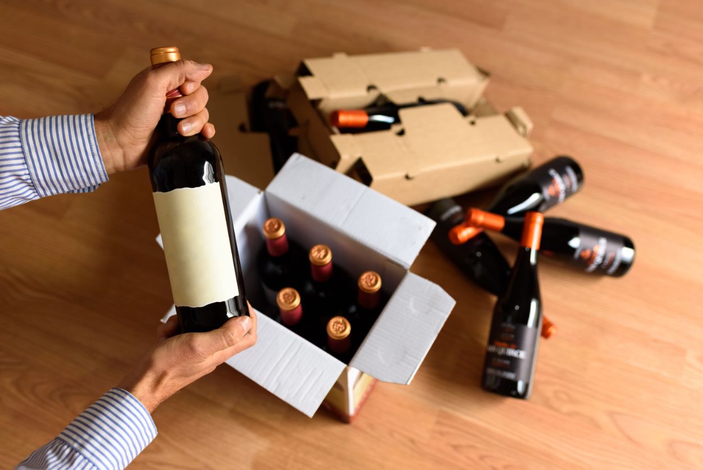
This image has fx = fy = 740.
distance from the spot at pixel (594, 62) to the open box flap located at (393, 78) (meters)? 0.432 m
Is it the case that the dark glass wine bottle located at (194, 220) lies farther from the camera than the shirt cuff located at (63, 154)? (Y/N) N
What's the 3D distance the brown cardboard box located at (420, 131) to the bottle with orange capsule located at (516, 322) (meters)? 0.302 m
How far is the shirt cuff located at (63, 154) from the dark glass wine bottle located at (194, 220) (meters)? 0.239 m
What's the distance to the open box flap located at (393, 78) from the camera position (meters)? 1.127 m
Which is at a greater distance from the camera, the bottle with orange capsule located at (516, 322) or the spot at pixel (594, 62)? the spot at pixel (594, 62)
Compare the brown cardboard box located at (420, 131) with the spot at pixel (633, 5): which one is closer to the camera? the brown cardboard box located at (420, 131)
